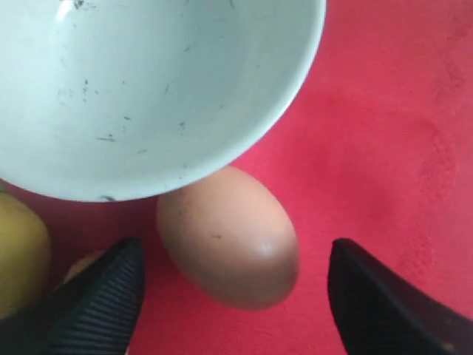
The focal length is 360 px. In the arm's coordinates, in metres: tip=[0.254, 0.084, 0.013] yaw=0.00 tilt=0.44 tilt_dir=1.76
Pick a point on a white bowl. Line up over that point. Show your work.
White bowl: pixel (130, 97)
Going straight down, the gripper lands at: (239, 265)
Error right in the picture ≈ -0.048 m
Error up in the picture ≈ 0.062 m
Picture right, in the arm's axes = (cos(yaw), sin(yaw)) = (cos(0.00), sin(0.00)) = (1.000, 0.000)
Picture up, in the arm's axes = (-sin(yaw), cos(yaw)) = (0.000, 1.000)
Move = error right * picture right + error up * picture up = -0.048 * (1.000, 0.000) + 0.062 * (0.000, 1.000) = (-0.048, 0.062) m
Target = tip + move = (0.254, 0.084) + (-0.048, 0.062) = (0.206, 0.146) m
Distance to move = sqrt((-0.048)^2 + 0.062^2) = 0.078 m
Already lined up (within 0.02 m)? 0.078 >= 0.02, so no
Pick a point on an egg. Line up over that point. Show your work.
Egg: pixel (227, 233)
Going straight down, the gripper lands at: (239, 265)
Error right in the picture ≈ -0.003 m
Error up in the picture ≈ 0.011 m
Picture right, in the arm's axes = (cos(yaw), sin(yaw)) = (cos(0.00), sin(0.00)) = (1.000, 0.000)
Picture up, in the arm's axes = (-sin(yaw), cos(yaw)) = (0.000, 1.000)
Move = error right * picture right + error up * picture up = -0.003 * (1.000, 0.000) + 0.011 * (0.000, 1.000) = (-0.003, 0.011) m
Target = tip + move = (0.254, 0.084) + (-0.003, 0.011) = (0.251, 0.095) m
Distance to move = sqrt((-0.003)^2 + 0.011^2) = 0.011 m
Already lined up (within 0.02 m)? 0.011 < 0.02, so yes
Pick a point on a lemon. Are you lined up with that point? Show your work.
Lemon: pixel (25, 243)
Going straight down, the gripper lands at: (239, 265)
Error right in the picture ≈ -0.069 m
Error up in the picture ≈ 0.006 m
Picture right, in the arm's axes = (cos(yaw), sin(yaw)) = (cos(0.00), sin(0.00)) = (1.000, 0.000)
Picture up, in the arm's axes = (-sin(yaw), cos(yaw)) = (0.000, 1.000)
Move = error right * picture right + error up * picture up = -0.069 * (1.000, 0.000) + 0.006 * (0.000, 1.000) = (-0.069, 0.006) m
Target = tip + move = (0.254, 0.084) + (-0.069, 0.006) = (0.185, 0.090) m
Distance to move = sqrt((-0.069)^2 + 0.006^2) = 0.069 m
Lined up (within 0.02 m)? 0.069 >= 0.02, so no
